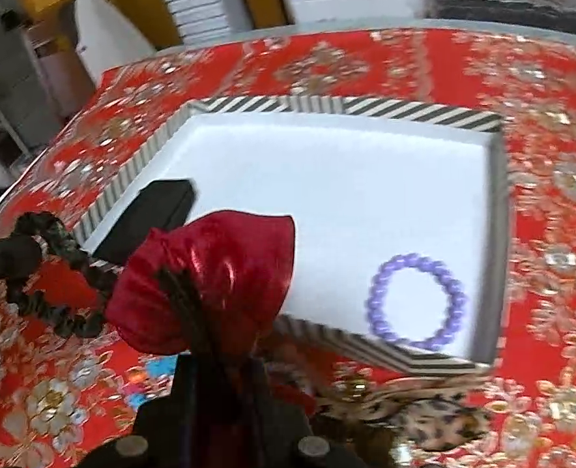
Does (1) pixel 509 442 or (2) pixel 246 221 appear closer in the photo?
(2) pixel 246 221

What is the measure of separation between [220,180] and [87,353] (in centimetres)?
19.4

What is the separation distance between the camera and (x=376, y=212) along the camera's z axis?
0.299 m

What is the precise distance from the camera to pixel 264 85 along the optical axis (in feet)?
1.618

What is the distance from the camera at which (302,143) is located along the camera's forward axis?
377 mm

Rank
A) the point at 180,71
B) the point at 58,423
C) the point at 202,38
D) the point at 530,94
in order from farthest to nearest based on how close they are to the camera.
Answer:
the point at 202,38 → the point at 180,71 → the point at 530,94 → the point at 58,423

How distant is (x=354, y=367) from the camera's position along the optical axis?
0.732 ft

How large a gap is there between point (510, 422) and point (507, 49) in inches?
19.17

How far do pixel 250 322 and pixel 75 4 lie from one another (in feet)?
4.239

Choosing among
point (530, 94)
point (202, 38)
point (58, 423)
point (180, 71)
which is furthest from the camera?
point (202, 38)

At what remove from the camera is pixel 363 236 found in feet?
0.936

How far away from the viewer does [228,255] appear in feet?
0.443

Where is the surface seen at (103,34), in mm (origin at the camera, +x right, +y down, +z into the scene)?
(-526, -625, 1013)

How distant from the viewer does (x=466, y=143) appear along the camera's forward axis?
0.331 m

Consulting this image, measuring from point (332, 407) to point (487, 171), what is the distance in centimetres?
23.2

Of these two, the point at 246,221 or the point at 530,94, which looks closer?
the point at 246,221

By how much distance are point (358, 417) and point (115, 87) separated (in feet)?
2.239

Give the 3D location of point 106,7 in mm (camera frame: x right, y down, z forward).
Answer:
(-519, -719, 999)

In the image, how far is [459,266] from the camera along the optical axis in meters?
0.250

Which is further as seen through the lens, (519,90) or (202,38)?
(202,38)

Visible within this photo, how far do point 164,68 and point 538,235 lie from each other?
62.5 centimetres

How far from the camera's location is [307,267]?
0.907 ft

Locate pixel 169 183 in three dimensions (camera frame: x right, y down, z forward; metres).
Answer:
(-0.103, -0.045, 0.337)
